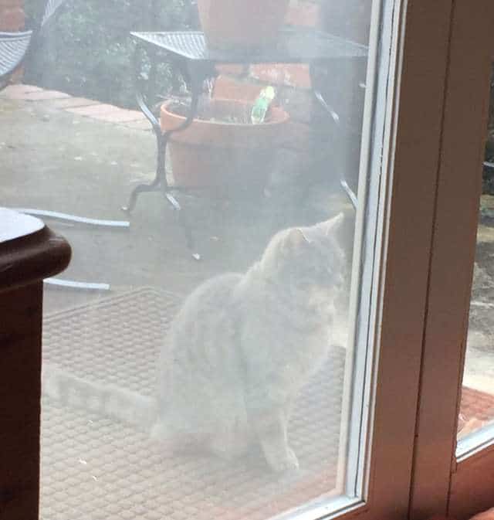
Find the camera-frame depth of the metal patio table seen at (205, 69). 4.283 m from the camera.
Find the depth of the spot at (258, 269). 4.608 m from the camera.
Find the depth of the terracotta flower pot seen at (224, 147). 4.426 m from the camera.
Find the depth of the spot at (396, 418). 4.931 m from the camera.
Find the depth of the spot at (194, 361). 4.565 m from the camera.
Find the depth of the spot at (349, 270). 4.798 m from the camera.
